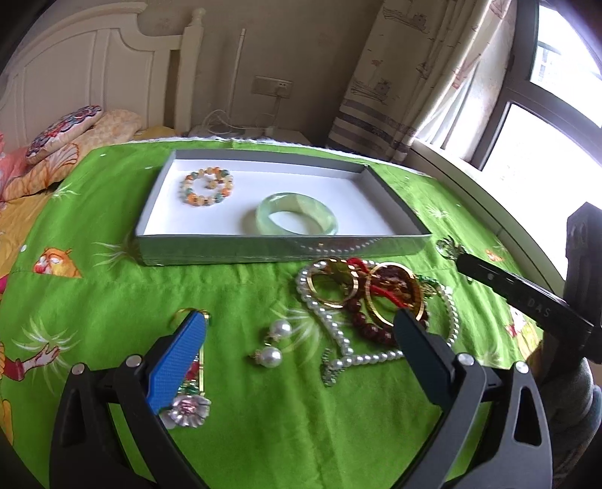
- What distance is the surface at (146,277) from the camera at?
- approx. 14.9 cm
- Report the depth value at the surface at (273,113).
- approx. 93.7 cm
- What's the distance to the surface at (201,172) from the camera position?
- approx. 25.7 cm
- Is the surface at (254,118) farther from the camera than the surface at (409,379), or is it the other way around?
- the surface at (254,118)
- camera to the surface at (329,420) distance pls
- approx. 11.1 cm
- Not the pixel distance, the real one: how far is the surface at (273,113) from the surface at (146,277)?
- approx. 101.7 cm
